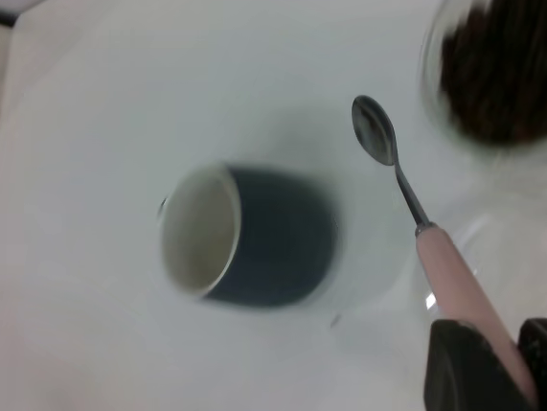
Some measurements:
lens-to-grey cup seen at (249, 236) distance: 32 cm.
range the grey cup seen at (249, 236) to the pink spoon seen at (399, 173): 10 cm.
the pink spoon seen at (399, 173) z-depth: 35 cm.
the surface at (398, 117) observed depth: 36 cm.
the surface at (230, 142) depth value: 47 cm.
the surface at (362, 43) range from camera: 38 cm.
